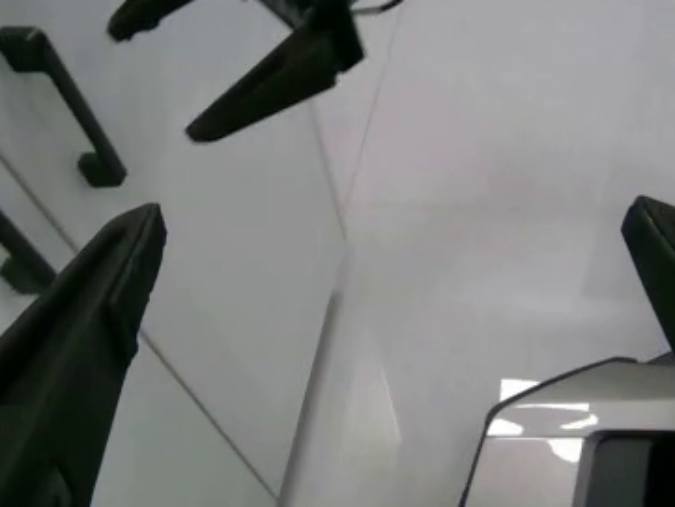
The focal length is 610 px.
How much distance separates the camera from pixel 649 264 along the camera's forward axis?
0.409 feet

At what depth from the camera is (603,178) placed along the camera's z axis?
1036 millimetres

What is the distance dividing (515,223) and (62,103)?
797 mm

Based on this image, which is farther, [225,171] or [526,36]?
[526,36]

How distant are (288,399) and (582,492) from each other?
32.9cm

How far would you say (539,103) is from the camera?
3.803 feet

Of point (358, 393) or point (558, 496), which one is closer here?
point (558, 496)

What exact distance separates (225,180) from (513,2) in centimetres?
104.4

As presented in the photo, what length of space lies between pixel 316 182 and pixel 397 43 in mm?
680

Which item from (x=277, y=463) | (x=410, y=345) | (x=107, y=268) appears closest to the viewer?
(x=107, y=268)

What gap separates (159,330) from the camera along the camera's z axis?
46.0 centimetres

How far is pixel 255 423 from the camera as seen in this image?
0.63 meters

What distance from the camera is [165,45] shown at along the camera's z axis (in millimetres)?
467

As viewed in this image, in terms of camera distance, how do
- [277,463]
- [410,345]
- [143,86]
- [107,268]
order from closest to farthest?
[107,268], [143,86], [277,463], [410,345]

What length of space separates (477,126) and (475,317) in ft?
1.33

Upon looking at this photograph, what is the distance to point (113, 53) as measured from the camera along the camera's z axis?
1.341 ft

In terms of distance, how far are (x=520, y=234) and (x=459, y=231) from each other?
0.10m

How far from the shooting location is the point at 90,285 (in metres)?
0.11

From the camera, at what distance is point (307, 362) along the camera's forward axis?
0.78 metres

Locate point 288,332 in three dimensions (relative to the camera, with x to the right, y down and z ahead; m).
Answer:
(-0.055, 0.091, 0.710)

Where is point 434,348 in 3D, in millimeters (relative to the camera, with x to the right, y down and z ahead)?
(148, 145, 925)

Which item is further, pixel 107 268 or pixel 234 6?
pixel 234 6

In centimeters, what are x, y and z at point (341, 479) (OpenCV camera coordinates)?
(0.6, 31.0, 83.6)
